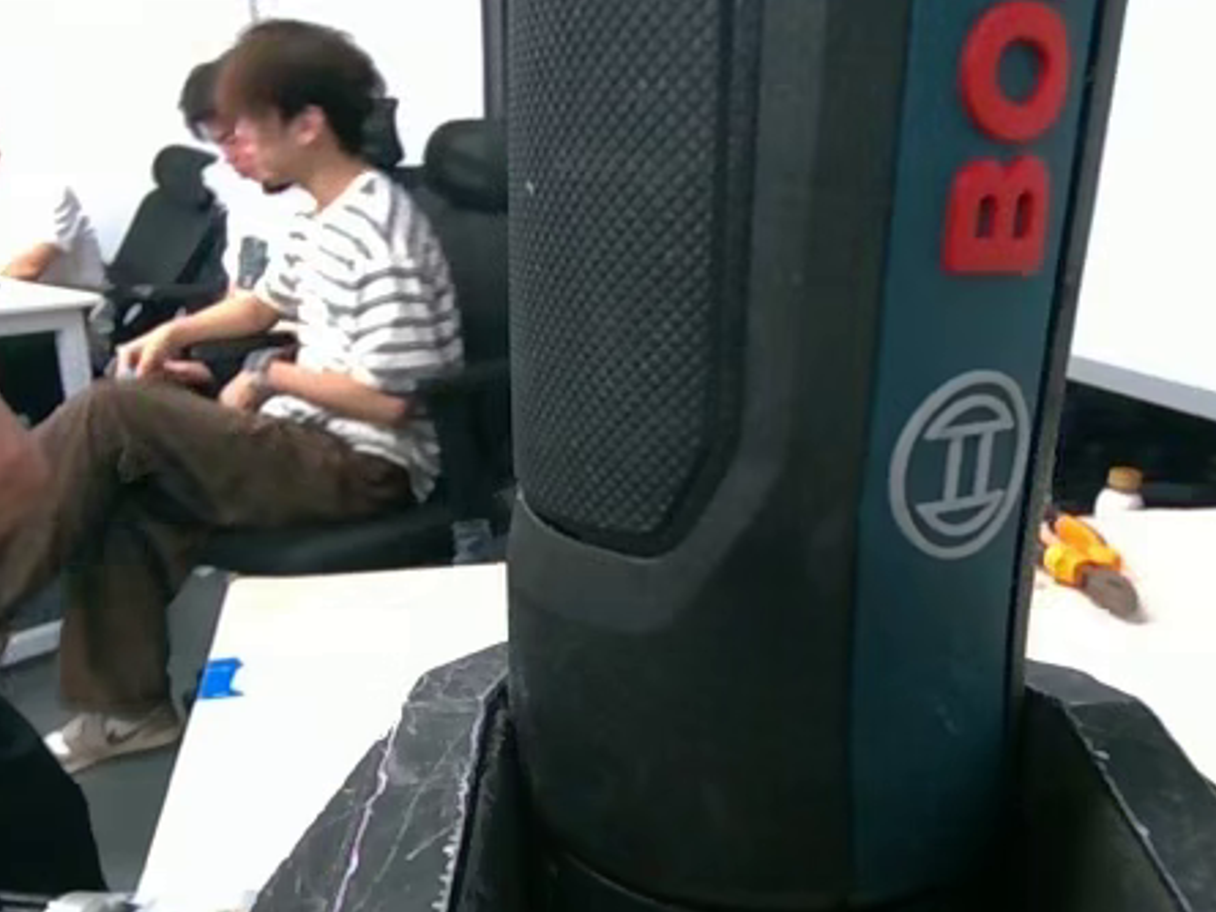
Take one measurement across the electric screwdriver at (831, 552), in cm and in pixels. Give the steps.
True size ≈ 3.3 cm
Edges: (512, 552), (1028, 552)
Size in the image = 1028 - 512 = 516 px
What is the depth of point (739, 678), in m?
0.063
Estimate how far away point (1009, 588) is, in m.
0.068
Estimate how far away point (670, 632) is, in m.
0.064
